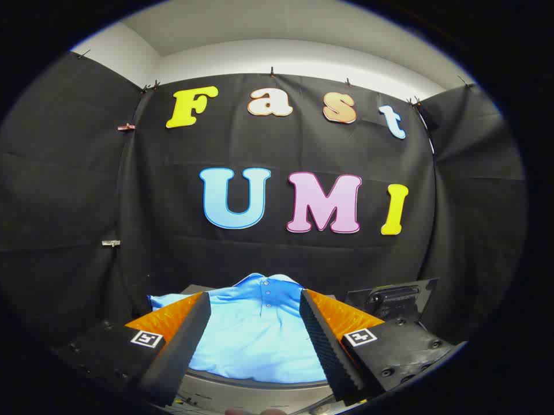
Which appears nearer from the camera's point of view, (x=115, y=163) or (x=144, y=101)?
(x=115, y=163)

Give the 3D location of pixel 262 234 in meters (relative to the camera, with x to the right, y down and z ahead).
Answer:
(-0.061, 0.135, 0.810)

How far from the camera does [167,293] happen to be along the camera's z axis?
76.0cm

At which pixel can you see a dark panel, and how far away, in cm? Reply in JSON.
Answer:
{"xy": [390, 297], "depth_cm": 37.8}

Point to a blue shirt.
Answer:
[258,339]

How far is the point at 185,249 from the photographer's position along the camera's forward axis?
30.12 inches

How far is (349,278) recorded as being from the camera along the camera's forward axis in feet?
2.740

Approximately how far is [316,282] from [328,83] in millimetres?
1256

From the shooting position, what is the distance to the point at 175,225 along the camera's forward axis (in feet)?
2.471

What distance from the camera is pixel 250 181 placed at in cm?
79.9

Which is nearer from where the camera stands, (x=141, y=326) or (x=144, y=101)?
(x=141, y=326)

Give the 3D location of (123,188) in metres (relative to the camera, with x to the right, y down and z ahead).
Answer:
(-0.708, -0.111, 0.643)

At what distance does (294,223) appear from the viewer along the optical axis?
82.7 cm

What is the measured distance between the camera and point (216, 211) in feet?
2.543

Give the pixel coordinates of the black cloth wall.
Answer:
[55,202]

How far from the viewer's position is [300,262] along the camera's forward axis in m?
0.824

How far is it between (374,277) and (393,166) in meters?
0.701

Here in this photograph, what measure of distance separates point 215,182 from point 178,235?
33.1 centimetres

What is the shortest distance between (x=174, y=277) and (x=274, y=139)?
0.914 meters

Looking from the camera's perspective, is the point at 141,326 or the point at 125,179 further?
the point at 125,179
